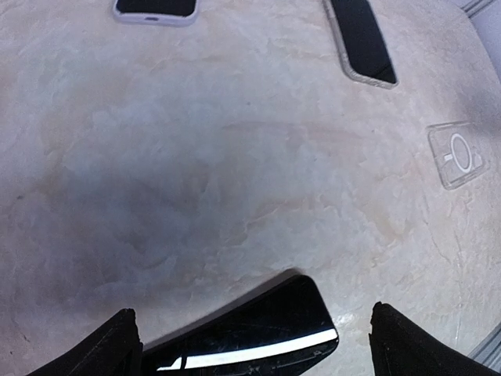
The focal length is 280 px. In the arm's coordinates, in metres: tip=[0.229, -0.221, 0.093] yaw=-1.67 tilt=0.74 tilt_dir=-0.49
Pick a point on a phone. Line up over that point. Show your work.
Phone: pixel (150, 12)
Where the gripper would land: (211, 292)
Error right in the picture ≈ -0.060 m
Error up in the picture ≈ 0.214 m
Picture right, in the arm's axes = (cos(yaw), sin(yaw)) = (cos(-1.67), sin(-1.67)) = (-0.099, -0.995)
Picture up, in the arm's axes = (-sin(yaw), cos(yaw)) = (0.995, -0.099)
Move = error right × picture right + error up × picture up = -0.060 × (-0.099, -0.995) + 0.214 × (0.995, -0.099) = (0.219, 0.039) m
Target = tip + move = (0.229, -0.221) + (0.219, 0.039) = (0.448, -0.182) m
Length of the move = √(0.219² + 0.039²) = 0.222 m
Lined up before the move (within 0.02 m)? 0.222 ≥ 0.02, so no
